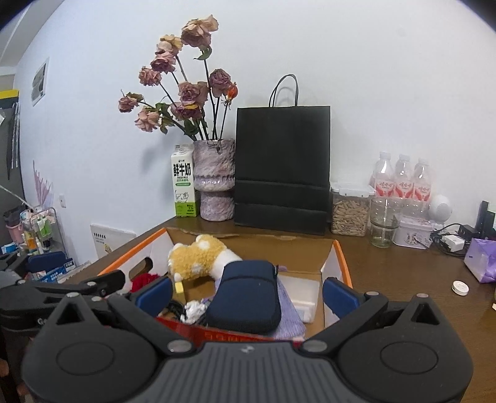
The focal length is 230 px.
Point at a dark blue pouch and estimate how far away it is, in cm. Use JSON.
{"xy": [245, 304], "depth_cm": 21.7}
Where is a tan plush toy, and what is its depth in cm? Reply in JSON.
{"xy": [207, 256], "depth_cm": 36.3}
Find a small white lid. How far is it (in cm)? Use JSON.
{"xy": [345, 189], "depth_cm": 53.4}
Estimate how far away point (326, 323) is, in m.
0.280
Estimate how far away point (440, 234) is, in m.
0.495
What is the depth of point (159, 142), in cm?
81.3
